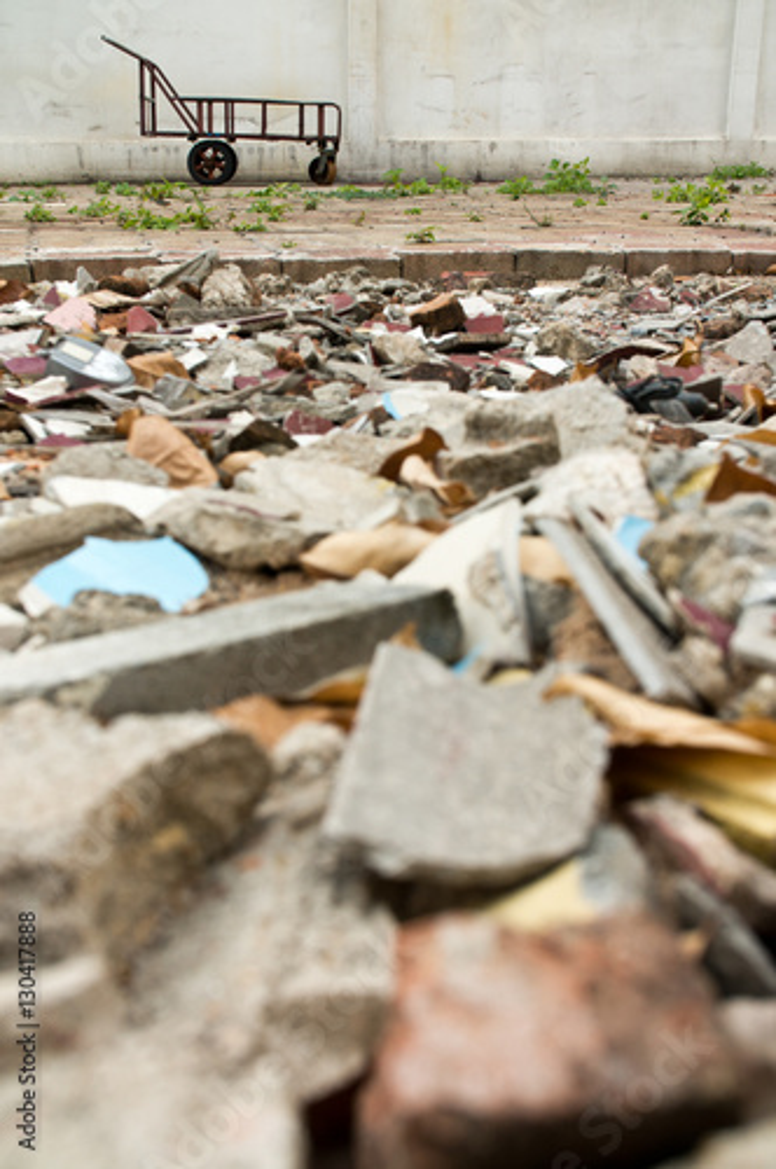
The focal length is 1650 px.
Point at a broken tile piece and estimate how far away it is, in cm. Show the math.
Location: (463, 777)
Opposite edges: (342, 763), (601, 791)
Span in pixels = √((601 − 342)² + (791 − 763)²) = 261 px
True span ≈ 14.3 cm
Distance = focal length × true span ÷ span in pixels = 1650 × 14.3 ÷ 261 = 90.4 cm
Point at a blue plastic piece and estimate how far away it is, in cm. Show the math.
Location: (127, 571)
Opposite edges: (38, 573), (206, 573)
Span in pixels = 206 − 38 = 168 px
True span ≈ 12.7 cm
Distance = focal length × true span ÷ span in pixels = 1650 × 12.7 ÷ 168 = 124.7 cm
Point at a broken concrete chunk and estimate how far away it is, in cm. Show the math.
Location: (276, 966)
Opposite edges: (253, 1060), (319, 728)
Span in pixels = √((319 − 253)² + (1060 − 728)²) = 338 px
True span ≈ 17.2 cm
Distance = focal length × true span ÷ span in pixels = 1650 × 17.2 ÷ 338 = 84.0 cm
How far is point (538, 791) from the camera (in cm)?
90.1
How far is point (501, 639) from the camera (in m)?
1.09
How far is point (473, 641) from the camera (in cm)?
110.8
